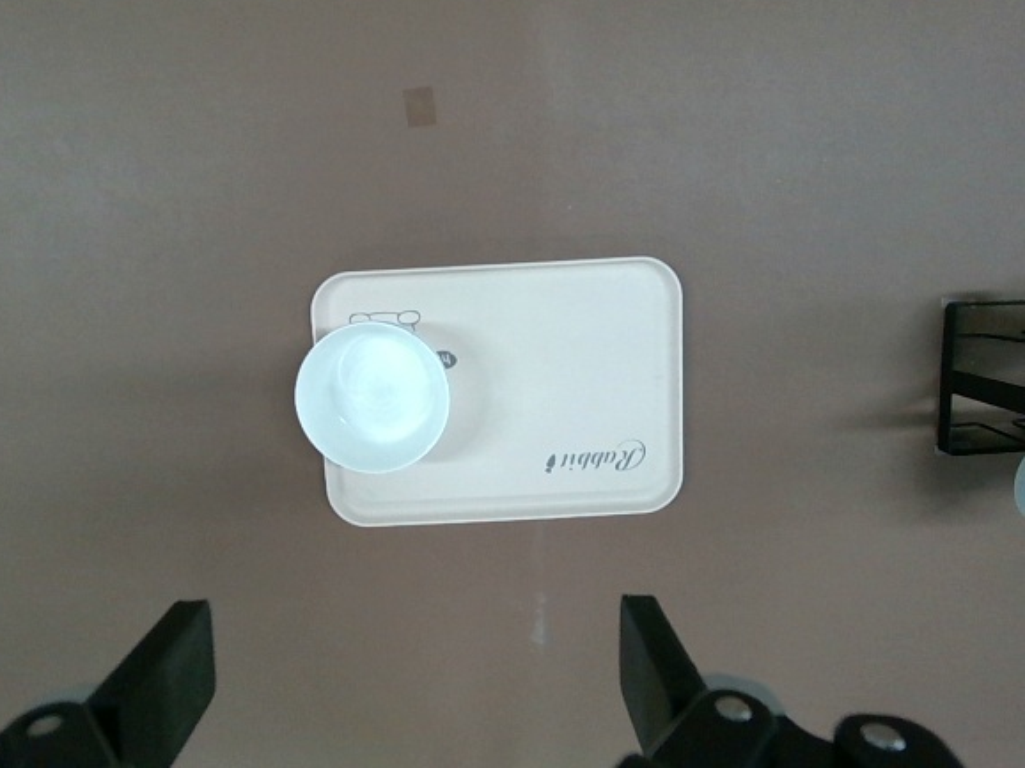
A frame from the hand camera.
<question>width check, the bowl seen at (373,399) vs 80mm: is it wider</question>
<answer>Yes</answer>
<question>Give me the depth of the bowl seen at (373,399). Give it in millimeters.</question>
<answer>Depth: 571mm.</answer>
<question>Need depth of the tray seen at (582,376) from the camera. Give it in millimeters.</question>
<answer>About 582mm.</answer>
